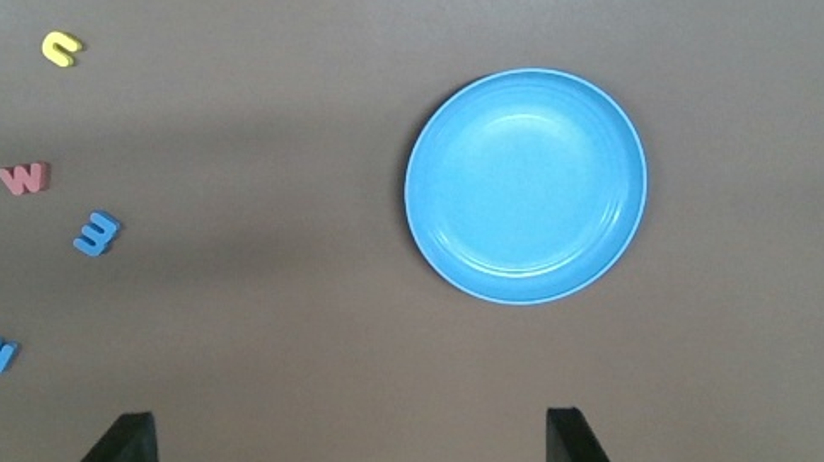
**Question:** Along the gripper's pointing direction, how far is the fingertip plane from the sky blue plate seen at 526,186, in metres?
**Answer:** approx. 0.393 metres

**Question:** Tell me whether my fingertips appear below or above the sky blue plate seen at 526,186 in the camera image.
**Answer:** below

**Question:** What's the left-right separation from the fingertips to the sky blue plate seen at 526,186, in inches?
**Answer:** 4.8 inches to the right

